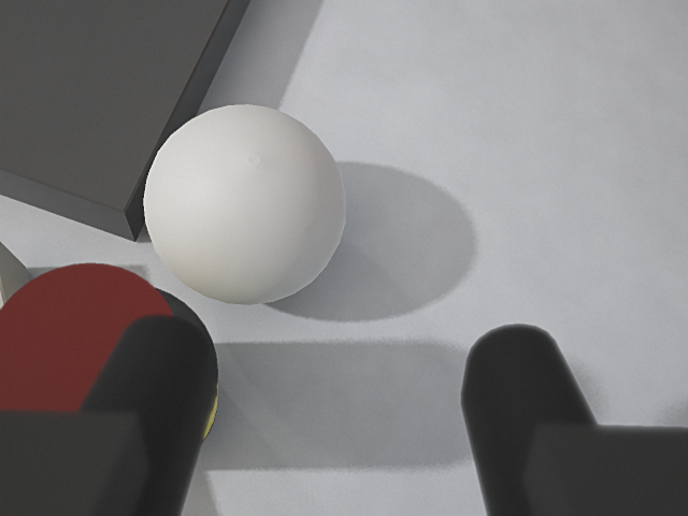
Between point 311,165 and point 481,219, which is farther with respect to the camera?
point 481,219

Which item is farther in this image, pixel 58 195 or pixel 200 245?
pixel 58 195

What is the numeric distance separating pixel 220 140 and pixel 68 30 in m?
0.091

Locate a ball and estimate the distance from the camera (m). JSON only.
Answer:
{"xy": [244, 204], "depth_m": 0.164}

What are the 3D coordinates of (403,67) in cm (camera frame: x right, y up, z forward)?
(2.9, 9.1, 27.3)

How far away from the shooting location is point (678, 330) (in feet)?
0.848

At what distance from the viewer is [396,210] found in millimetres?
248

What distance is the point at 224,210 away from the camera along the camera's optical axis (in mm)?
164

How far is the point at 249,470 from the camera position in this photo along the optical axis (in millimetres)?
202

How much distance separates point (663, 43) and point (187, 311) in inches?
12.25

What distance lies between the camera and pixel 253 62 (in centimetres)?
25.7

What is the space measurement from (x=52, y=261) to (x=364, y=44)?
0.169m

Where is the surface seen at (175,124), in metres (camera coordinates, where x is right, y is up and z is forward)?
(-0.063, 0.050, 0.215)

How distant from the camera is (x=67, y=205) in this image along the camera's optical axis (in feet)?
0.666

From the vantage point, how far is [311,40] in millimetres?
267

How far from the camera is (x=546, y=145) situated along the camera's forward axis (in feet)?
0.907

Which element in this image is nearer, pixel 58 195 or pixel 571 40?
pixel 58 195

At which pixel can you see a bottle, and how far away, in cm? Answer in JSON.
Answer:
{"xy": [75, 332], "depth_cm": 9.5}
